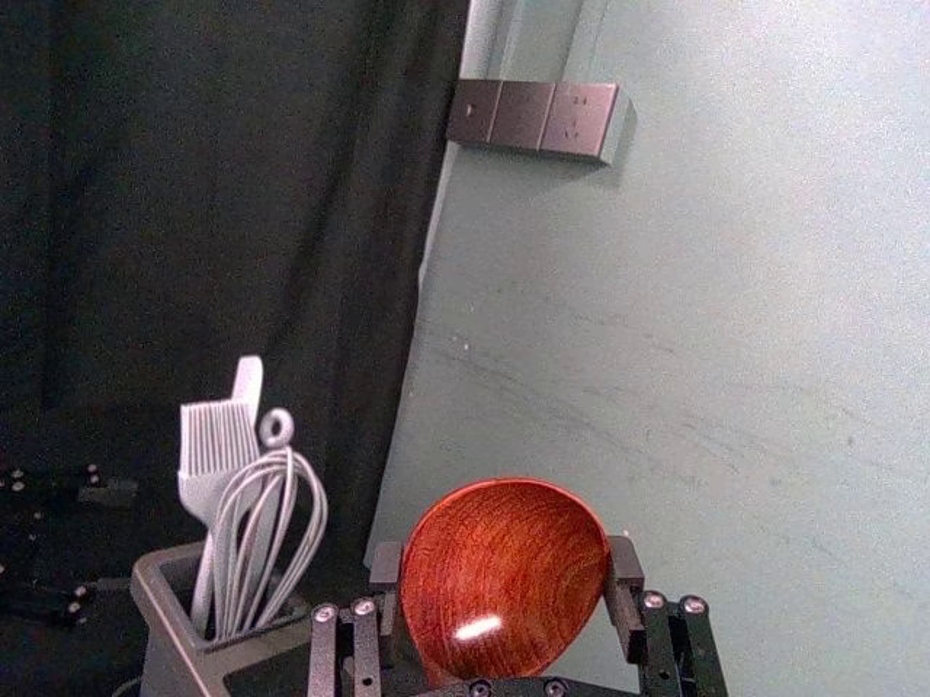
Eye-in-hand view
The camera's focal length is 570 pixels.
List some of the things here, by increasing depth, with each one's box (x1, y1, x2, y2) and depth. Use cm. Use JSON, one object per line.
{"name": "gray utensil holder", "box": [131, 543, 312, 697], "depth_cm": 22.8}
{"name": "gray silicone brush", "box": [177, 399, 259, 636], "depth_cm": 25.9}
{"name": "black curtain", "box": [0, 0, 468, 559], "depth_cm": 72.9}

